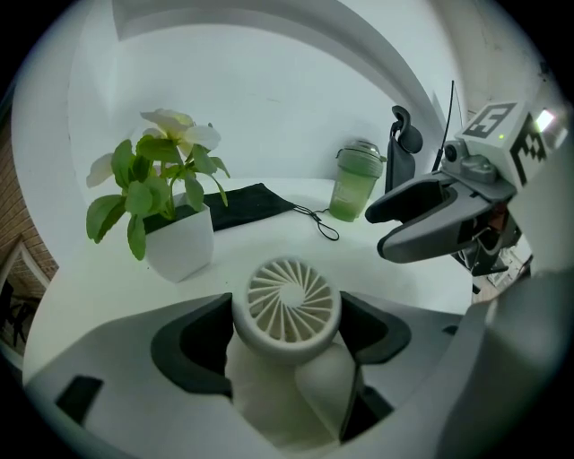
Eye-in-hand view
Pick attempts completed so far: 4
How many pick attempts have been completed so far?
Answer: So far, 4 pick attempts have been completed.
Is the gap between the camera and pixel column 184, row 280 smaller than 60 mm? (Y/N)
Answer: N
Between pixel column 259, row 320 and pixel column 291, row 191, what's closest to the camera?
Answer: pixel column 259, row 320
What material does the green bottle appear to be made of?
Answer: The bottle appears to be made of translucent plastic.
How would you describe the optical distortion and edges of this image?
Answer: The image has strong fisheye distortion, with darkened corners.
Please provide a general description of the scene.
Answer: A gripper holds a small pale handheld fan above a white table. Behind it are a potted plant with pale flowers, a black cloth pouch with a cord, and a green translucent bottle. Another gripper bearing black-and-white markers is visible on the right.
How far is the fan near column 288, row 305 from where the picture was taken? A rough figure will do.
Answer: 85 mm
